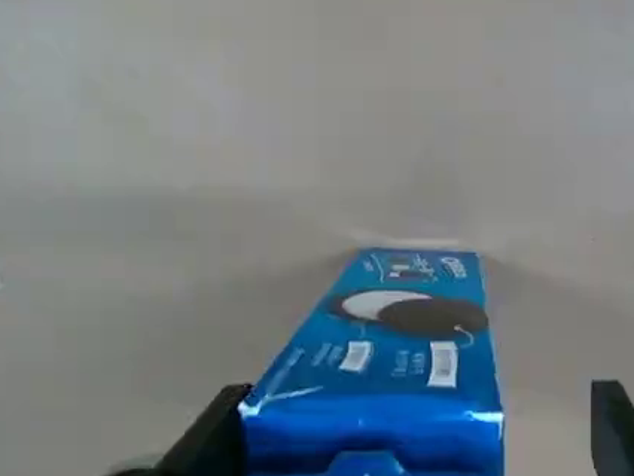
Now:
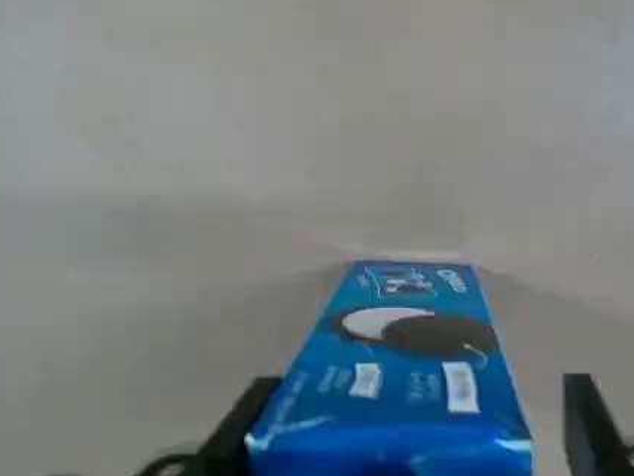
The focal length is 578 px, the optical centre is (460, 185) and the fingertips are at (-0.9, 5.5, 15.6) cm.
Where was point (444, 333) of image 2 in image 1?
[437, 316]
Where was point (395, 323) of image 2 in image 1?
[392, 305]
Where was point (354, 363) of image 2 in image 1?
[348, 341]
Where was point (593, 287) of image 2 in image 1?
[595, 277]
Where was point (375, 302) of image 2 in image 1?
[377, 286]
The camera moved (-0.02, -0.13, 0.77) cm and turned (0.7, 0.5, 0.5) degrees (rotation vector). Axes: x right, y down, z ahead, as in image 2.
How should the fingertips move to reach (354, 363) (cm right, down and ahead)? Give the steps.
In image 1: (348, 341)
Lens distortion: small
Without the rotation = (348, 341) rotated by (-0.7, -0.5, -0.5) degrees = (344, 350)
Disparity in y = 350 - 363 = -13 px
Pixels from centre = 350 - 185 = 165 px
Depth = (focal length * move down - pixels from centre * move ahead) / disparity = (578 * (-0.13) - 165 * 0.77) / (-13) = (-75.14 - 127.05) / (-13) = -202.19 / (-13) = 15.6 cm
Right of the camera = (x - centre x) * depth / focal length = (354 - 460) * 15.6 / 578 = -2.9 cm
Down from the camera = (y - centre y) * depth / focal length = (363 - 185) * 15.6 / 578 = 4.8 cm
Offset = (right, down, depth) - fingertips = (-2.9, 4.8, 15.6) - (-0.9, 5.5, 15.6) = (-2.0, -0.7, 0.0) cm
Between the fingers? yes
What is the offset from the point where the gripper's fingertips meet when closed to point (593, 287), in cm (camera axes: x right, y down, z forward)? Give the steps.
In image 1: (595, 277)
Lens distortion: small
Without the rotation = (595, 277) rotated by (-0.7, -0.5, -0.5) degrees = (591, 283)
Disparity in y = 283 - 287 = -4 px, too small to triangulate
Depth ≈ 29.4 cm
Right of the camera = (x - centre x) * depth / focal length = (593 - 460) * 29.4 / 578 = 6.8 cm
Down from the camera = (y - centre y) * depth / focal length = (287 - 185) * 29.4 / 578 = 5.2 cm
Offset = (right, down, depth) - fingertips = (6.8, 5.2, 29.4) - (-0.9, 5.5, 15.6) = (7.7, -0.3, 13.8) cm
Between the fingers? no
